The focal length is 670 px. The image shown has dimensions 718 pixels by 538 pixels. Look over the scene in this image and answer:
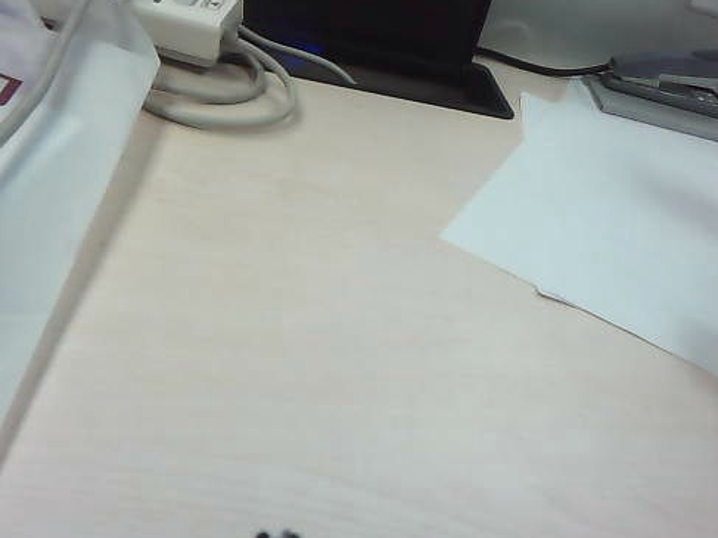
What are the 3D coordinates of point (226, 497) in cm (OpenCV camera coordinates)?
(-4.6, 7.9, 23.1)

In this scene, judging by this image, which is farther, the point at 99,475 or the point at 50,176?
the point at 50,176

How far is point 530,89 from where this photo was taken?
2.066 feet

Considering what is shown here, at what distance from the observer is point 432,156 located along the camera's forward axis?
1.556ft

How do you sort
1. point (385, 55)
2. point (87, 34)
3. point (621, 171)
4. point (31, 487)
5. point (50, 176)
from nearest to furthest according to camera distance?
point (31, 487) → point (50, 176) → point (87, 34) → point (621, 171) → point (385, 55)

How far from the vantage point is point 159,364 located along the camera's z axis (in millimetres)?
269

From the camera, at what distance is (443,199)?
1.411ft

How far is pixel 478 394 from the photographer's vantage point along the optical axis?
0.30 m

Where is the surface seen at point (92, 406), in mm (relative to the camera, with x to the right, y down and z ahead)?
(-99, 51, 246)

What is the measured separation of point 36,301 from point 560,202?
1.113 feet

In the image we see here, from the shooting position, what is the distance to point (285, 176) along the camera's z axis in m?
0.41

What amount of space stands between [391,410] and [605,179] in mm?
313

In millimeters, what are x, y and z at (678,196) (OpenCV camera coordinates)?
(242, -55, 516)

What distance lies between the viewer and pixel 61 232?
29.1cm

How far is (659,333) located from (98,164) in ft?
1.01

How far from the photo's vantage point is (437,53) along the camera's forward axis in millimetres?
630

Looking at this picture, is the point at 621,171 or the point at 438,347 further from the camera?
the point at 621,171

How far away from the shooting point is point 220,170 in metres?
0.39

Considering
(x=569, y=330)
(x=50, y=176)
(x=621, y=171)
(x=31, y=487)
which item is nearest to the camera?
(x=31, y=487)

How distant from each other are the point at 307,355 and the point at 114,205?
0.443 ft

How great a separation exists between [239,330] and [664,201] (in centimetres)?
35.8

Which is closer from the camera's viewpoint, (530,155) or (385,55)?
(530,155)

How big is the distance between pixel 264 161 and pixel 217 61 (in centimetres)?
13.9
